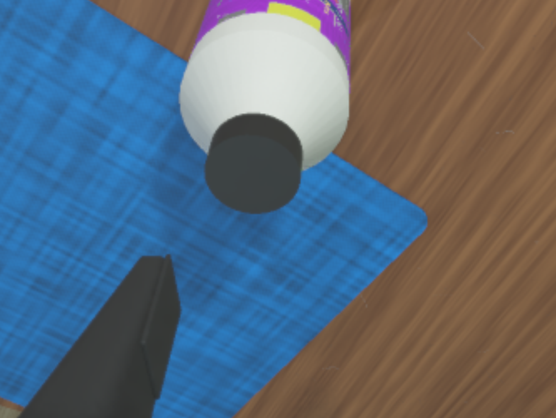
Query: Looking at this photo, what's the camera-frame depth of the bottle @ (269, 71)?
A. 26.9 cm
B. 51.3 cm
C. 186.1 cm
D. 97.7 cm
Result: A
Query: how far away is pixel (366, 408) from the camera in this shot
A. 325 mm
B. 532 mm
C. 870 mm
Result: B
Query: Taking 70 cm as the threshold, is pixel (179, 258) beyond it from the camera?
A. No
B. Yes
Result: A
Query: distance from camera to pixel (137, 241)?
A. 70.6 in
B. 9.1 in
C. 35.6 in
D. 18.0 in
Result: D
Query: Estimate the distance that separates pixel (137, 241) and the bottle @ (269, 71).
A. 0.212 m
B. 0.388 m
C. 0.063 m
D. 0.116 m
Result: A
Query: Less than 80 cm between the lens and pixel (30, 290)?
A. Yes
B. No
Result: A
